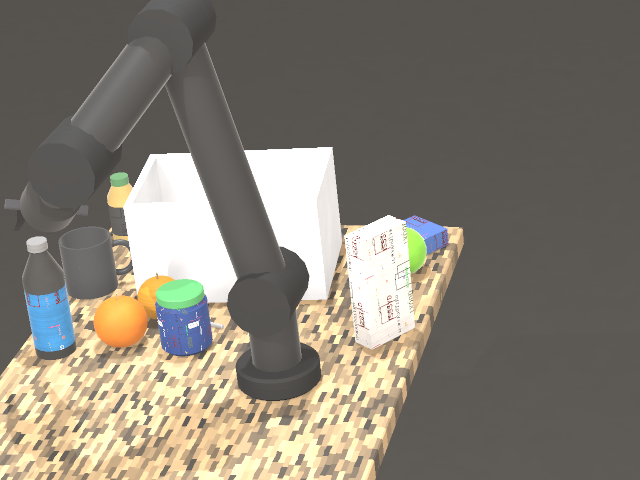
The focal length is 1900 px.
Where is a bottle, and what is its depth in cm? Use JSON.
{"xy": [47, 303], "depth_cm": 281.5}
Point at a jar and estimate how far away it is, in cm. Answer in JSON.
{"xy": [183, 317], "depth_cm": 279.2}
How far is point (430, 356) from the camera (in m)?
4.644
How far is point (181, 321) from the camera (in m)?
2.794
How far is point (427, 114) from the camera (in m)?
6.037
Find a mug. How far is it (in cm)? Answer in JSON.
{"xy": [90, 262], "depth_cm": 299.8}
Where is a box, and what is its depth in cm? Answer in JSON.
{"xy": [380, 281], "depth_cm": 275.9}
